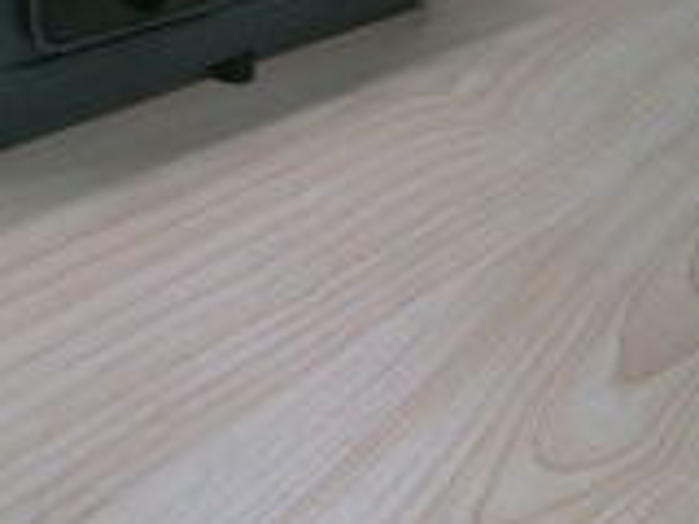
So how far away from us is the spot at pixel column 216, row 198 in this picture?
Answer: about 27.8 cm
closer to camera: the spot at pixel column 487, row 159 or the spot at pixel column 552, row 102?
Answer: the spot at pixel column 487, row 159
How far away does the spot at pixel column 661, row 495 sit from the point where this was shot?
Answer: about 21.2 cm
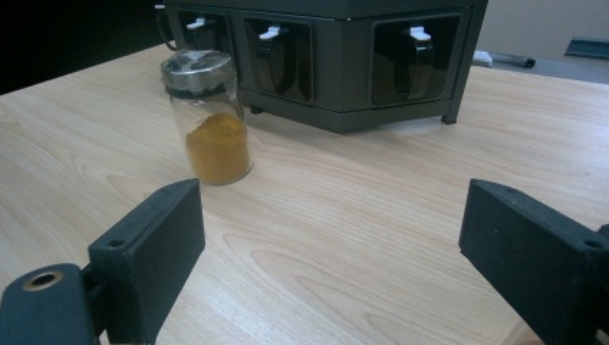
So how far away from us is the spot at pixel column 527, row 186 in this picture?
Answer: about 27.2 cm
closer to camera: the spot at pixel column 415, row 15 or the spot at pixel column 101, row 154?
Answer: the spot at pixel column 415, row 15
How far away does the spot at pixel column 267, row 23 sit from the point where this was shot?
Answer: about 31.5 cm
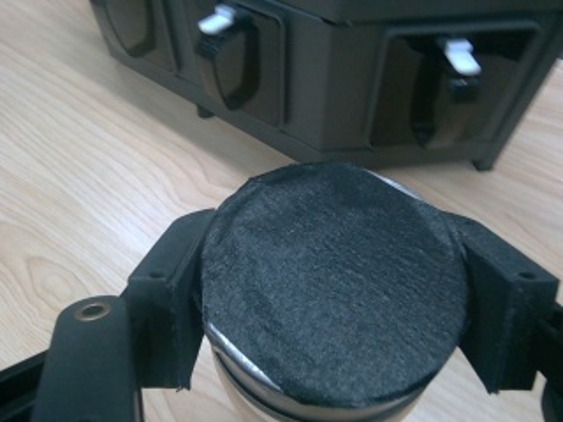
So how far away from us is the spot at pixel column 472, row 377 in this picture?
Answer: about 20.6 cm
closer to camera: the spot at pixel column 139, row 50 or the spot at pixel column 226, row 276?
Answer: the spot at pixel column 226, row 276
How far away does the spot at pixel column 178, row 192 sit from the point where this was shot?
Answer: about 28.5 cm
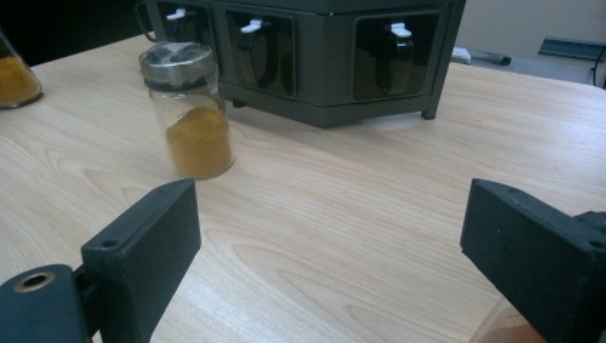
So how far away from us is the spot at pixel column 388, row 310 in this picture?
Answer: about 18.9 cm
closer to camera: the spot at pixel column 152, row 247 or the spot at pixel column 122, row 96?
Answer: the spot at pixel column 152, row 247
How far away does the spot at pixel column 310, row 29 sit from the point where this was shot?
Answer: about 28.3 cm
